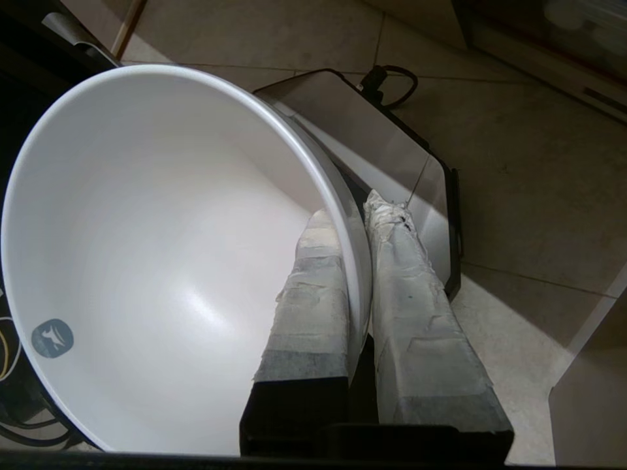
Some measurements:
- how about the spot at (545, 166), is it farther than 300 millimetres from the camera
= Yes.
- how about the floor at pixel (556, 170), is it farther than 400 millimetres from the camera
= Yes.
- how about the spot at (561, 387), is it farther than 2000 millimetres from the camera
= No.
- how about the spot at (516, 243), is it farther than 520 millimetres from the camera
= Yes.
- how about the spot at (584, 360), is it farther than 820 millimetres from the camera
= No.
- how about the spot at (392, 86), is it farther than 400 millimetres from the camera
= Yes.
